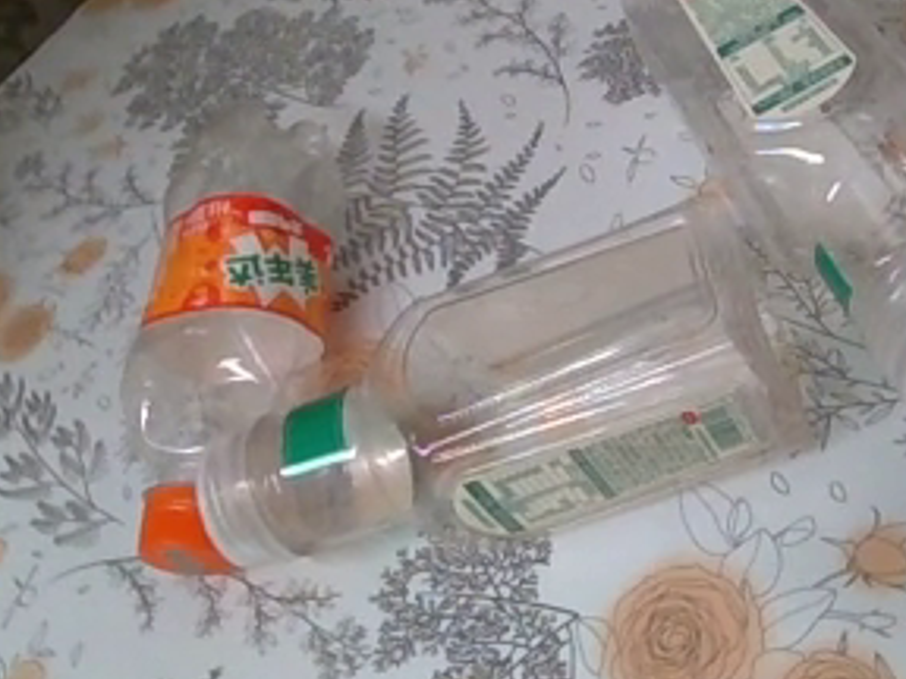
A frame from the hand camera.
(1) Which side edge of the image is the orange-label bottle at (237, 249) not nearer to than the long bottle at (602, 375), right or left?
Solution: right
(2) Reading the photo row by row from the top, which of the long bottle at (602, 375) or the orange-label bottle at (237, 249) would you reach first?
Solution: the orange-label bottle
